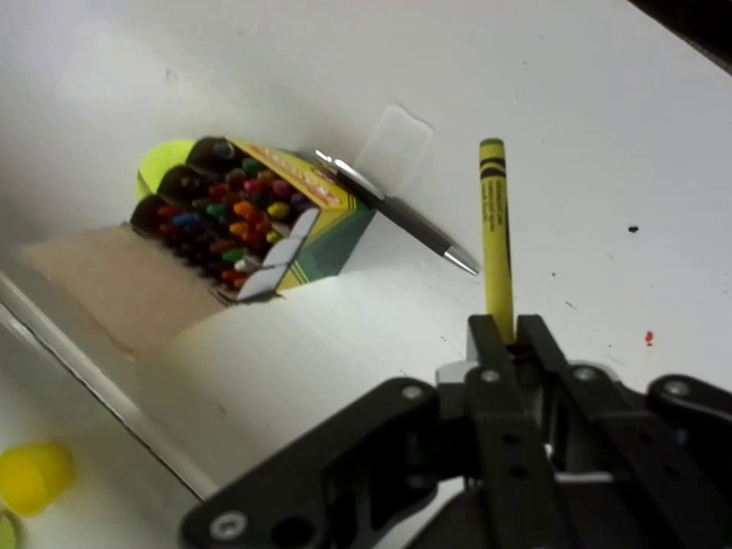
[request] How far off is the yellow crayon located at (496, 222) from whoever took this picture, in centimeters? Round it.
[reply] Depth: 17 centimeters.
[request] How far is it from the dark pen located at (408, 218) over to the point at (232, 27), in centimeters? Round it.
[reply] Around 18 centimeters.
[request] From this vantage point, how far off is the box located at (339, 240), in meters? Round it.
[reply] 0.35 meters.
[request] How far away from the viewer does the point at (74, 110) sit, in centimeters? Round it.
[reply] Around 45 centimeters.
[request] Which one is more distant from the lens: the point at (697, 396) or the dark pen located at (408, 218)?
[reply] The dark pen located at (408, 218) lies farther out.
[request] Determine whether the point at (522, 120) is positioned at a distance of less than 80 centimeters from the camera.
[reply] yes
